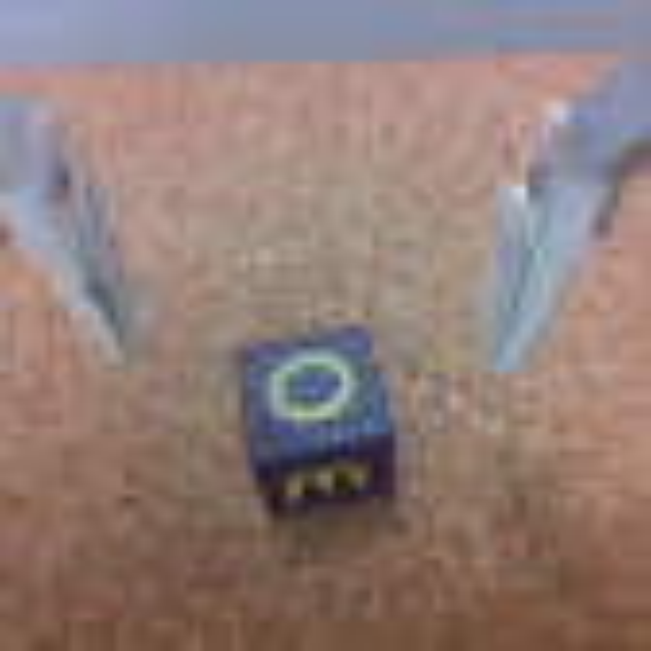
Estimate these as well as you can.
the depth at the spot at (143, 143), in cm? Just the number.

30.1

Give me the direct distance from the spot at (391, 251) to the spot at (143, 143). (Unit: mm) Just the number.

105

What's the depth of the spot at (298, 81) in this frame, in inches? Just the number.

12.3

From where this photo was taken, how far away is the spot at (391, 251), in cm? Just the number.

26.6

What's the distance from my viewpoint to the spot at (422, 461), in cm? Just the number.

22.6

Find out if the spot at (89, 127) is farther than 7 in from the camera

yes

